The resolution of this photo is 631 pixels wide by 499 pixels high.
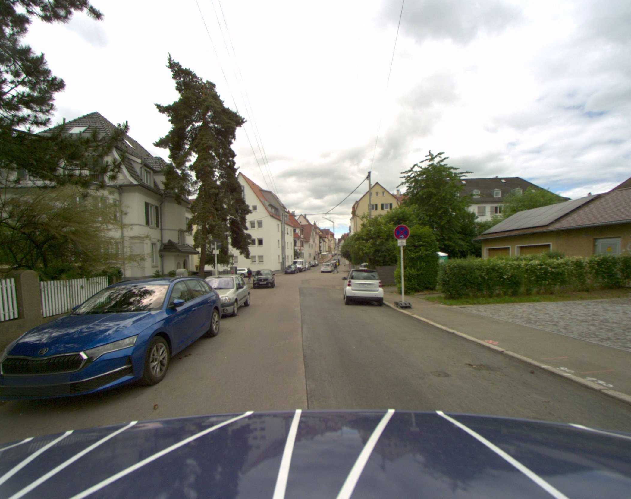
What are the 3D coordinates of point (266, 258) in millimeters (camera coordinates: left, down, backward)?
(8181, 1565, -44141)

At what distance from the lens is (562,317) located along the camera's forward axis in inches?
332

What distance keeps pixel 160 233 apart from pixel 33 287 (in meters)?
18.9

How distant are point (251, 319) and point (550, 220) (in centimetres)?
1840

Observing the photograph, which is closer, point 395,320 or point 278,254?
point 395,320

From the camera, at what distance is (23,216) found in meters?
6.34

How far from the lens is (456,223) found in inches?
1091

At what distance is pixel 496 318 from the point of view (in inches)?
329

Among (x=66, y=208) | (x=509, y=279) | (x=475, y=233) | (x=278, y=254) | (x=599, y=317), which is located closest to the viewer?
(x=66, y=208)

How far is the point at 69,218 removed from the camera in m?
6.32

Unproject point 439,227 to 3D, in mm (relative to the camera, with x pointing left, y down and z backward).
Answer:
(-11448, -1930, -26782)

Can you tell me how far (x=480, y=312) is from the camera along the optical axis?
30.7ft

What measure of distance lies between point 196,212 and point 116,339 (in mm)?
19079

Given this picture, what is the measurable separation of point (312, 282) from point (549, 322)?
18528 mm

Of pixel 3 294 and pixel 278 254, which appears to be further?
pixel 278 254

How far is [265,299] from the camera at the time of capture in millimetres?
14587

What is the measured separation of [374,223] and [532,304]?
462 inches

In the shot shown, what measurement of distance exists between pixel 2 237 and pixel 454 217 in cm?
2883

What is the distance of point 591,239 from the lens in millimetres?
14674

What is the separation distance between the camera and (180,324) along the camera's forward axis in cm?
447

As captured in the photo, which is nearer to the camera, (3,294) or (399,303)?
(3,294)

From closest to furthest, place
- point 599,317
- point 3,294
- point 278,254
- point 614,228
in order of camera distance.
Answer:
point 3,294 → point 599,317 → point 614,228 → point 278,254

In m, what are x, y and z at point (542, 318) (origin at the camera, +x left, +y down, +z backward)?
(-6.63, 2.05, -8.39)
